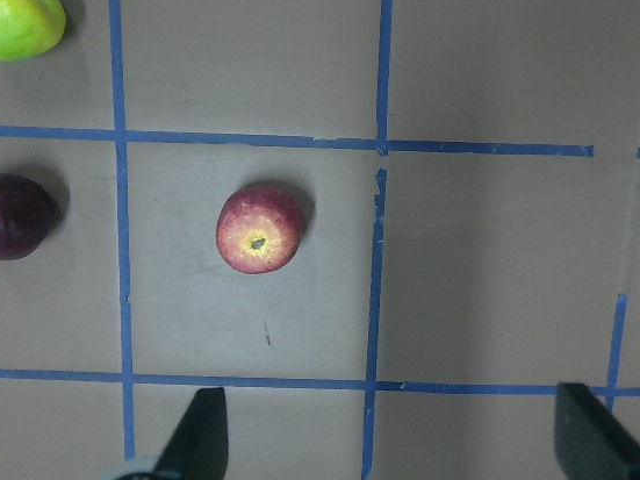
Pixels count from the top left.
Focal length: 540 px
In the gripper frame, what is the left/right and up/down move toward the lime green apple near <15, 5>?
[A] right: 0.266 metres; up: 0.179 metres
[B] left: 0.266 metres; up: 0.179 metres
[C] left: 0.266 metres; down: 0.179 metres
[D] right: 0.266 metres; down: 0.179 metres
B
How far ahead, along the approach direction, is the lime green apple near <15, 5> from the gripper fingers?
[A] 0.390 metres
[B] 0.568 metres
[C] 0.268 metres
C
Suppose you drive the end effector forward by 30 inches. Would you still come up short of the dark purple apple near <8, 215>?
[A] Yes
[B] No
B
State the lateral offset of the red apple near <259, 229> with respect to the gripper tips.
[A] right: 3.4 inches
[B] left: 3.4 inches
B
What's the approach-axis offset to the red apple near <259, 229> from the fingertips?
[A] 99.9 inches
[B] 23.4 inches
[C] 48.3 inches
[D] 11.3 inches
D
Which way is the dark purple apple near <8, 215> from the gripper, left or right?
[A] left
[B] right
A
